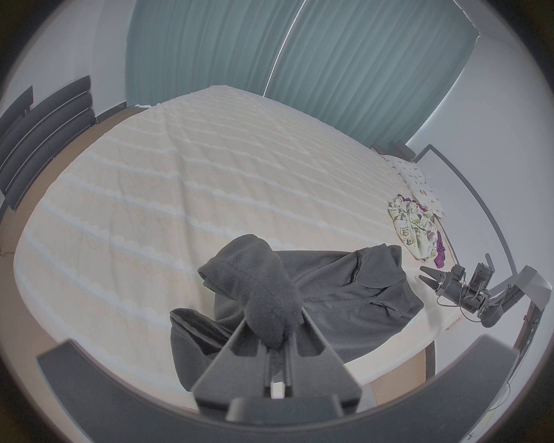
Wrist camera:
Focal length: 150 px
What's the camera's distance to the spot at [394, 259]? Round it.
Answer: 12 inches from the camera.
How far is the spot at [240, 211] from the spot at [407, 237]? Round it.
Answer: Approximately 22 inches.
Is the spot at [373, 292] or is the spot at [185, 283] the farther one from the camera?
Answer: The spot at [373, 292] is the more distant one.
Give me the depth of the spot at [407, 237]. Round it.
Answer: That's 16 inches.
